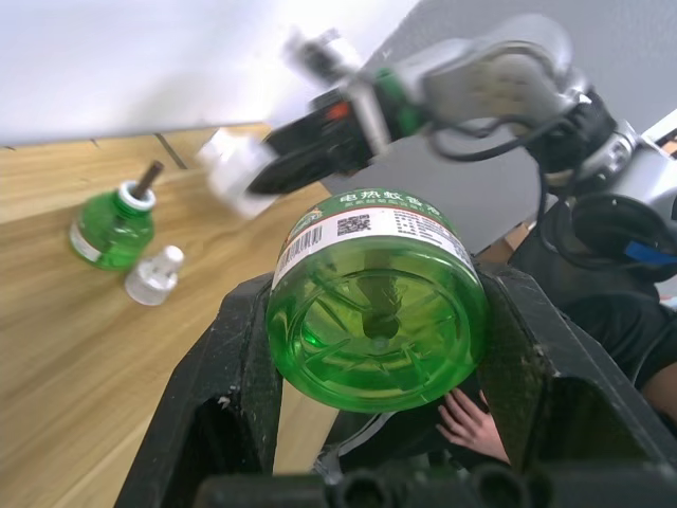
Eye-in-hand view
Q: When you look at this photo, can you tell me which of the two, the point at column 262, row 328 or the point at column 562, row 166, is positioned farther away from the camera that took it?
A: point at column 562, row 166
Q: Report the depth value at the point at column 633, row 55. Use inches. Leave out the unit.
A: 21.4
Q: Compared with the point at column 97, row 486, is the point at column 279, row 336 farther from the camera?
A: no
Q: distance from camera to the point at column 361, row 342 (inches)? Leave out the unit.
A: 3.3
Q: What is the depth value of the point at column 268, row 301 (inches)? Leave out the unit.
A: 3.3
